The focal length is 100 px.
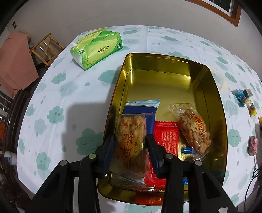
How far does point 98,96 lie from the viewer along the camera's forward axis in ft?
0.648

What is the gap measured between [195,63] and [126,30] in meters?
0.344

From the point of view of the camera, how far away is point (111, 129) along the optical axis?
13.1cm

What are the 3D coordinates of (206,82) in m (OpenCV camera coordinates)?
(0.161, -0.063, 0.163)

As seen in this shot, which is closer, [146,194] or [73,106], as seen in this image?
[146,194]

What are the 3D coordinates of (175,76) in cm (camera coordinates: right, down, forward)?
(10.1, -7.9, 20.0)

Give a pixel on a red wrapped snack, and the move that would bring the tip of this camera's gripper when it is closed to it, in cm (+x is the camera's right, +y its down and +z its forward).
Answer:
(166, 136), offset (5.4, 0.2, 1.1)

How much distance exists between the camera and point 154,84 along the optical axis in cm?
19.7

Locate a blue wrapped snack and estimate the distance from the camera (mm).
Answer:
[141,110], 147 mm

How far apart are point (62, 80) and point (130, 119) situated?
0.809ft

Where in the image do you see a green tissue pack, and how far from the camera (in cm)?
(96,47), 21.1 cm

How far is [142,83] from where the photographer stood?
0.658 ft

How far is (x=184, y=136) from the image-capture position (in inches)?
5.88

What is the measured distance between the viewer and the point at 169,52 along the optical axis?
9.61 inches

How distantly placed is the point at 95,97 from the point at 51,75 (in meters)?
0.242

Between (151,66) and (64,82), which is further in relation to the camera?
(64,82)

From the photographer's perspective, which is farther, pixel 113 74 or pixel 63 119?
pixel 113 74

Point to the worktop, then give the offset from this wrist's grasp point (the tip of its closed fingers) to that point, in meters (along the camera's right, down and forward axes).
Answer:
(65, 98), offset (-0.156, -0.066, 0.075)

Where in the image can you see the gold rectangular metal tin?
[218, 101]

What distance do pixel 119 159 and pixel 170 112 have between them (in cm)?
11.2

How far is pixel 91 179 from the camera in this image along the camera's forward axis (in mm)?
51

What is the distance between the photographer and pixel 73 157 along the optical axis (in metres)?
0.151
